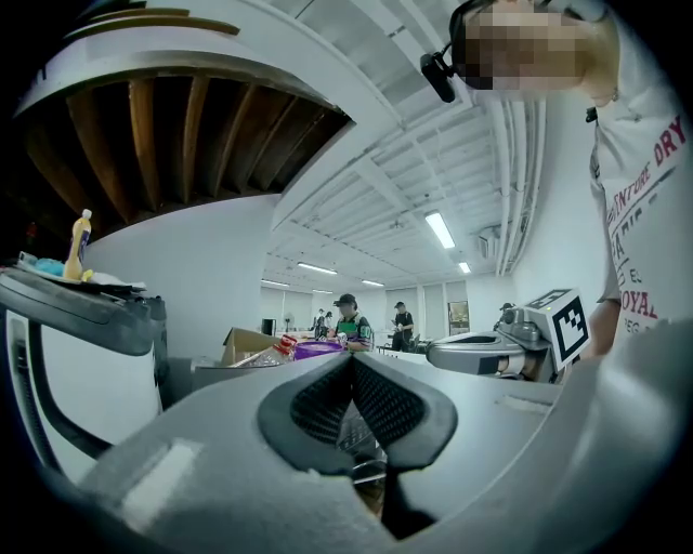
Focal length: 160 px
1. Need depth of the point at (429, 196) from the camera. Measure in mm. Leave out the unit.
1915
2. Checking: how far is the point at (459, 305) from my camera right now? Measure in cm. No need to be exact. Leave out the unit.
454
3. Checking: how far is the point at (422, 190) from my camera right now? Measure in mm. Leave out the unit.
1838
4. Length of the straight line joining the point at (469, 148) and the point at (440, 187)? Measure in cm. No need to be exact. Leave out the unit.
50
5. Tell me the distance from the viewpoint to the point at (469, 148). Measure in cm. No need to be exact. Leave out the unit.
114
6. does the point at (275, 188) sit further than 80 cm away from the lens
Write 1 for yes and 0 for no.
1
